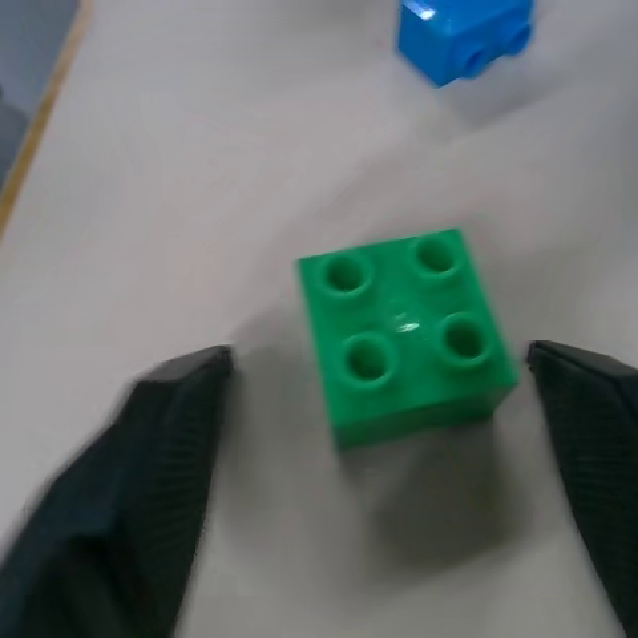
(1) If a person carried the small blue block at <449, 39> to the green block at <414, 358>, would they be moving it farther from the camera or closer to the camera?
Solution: Closer
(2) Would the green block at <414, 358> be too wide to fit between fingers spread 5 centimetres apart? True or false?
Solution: False
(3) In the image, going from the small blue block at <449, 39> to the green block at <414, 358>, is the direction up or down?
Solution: Down
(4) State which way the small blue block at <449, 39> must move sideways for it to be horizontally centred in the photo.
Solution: Left
